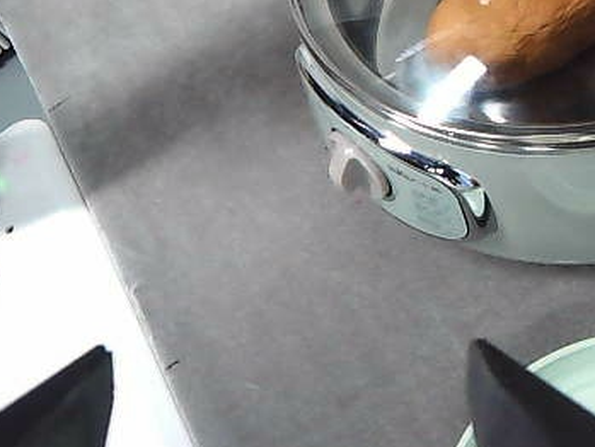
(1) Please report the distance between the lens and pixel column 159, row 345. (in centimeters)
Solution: 44.6 cm from the camera.
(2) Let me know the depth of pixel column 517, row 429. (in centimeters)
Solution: Maybe 10.3 cm.
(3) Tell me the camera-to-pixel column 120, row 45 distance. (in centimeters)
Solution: It's about 54.9 cm away.
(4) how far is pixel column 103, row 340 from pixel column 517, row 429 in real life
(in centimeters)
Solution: Straight line: 38.6 cm.
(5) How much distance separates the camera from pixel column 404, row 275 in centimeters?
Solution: 41.8 cm from the camera.
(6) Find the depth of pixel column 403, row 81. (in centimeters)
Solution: 41.3 cm or so.
